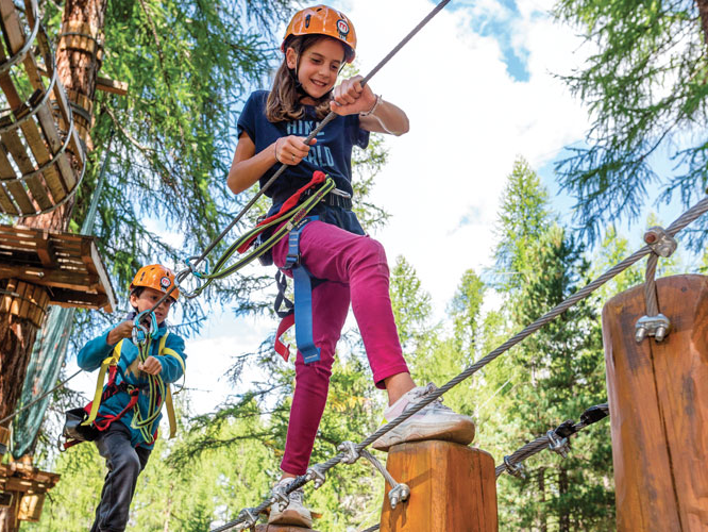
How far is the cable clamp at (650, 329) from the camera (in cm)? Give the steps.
Endpoints: (635, 325), (669, 325)
Physical size ≈ 5.3 cm
Apparent size = 669 − 635 = 34 px
Focal length ≈ 690 px
Depth = focal length × physical size ÷ apparent size = 690 × 5.3 ÷ 34 = 107.6 cm
